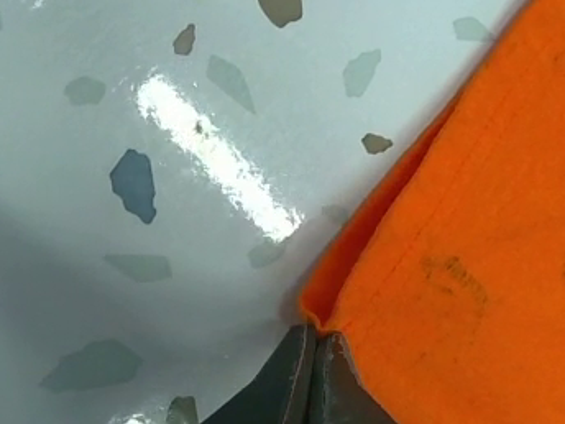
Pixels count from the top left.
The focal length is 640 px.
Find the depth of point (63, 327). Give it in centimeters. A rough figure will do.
14
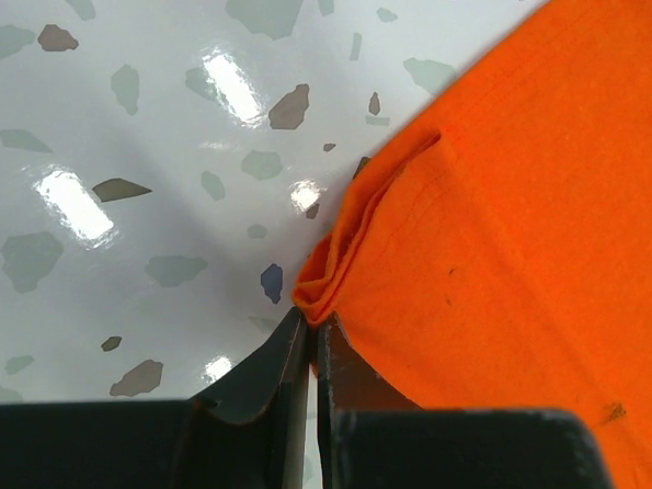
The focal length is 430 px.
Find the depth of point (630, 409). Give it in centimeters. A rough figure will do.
23
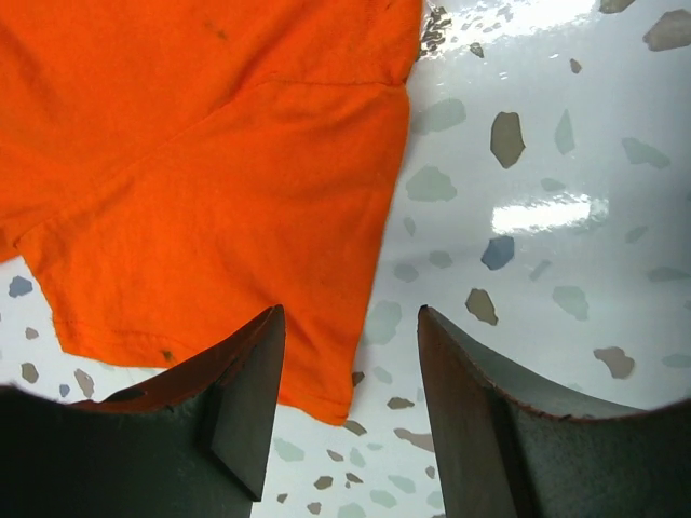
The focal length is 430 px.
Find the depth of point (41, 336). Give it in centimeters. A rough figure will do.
25
